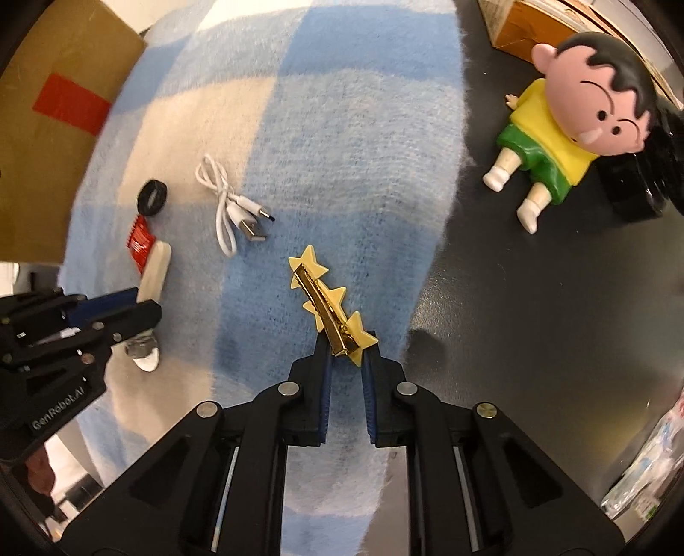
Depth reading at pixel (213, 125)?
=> Somewhere near 14.9 cm.
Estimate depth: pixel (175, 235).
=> Maybe 15.0 cm.
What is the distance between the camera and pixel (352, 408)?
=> About 13.7 cm.
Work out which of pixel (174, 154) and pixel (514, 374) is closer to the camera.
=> That's pixel (514, 374).
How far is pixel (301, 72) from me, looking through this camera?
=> I'd estimate 14.2 cm.
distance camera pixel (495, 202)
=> Pixel (495, 202) sits about 13.1 cm away.
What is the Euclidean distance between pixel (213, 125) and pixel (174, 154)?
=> Somewhere around 3.7 cm.
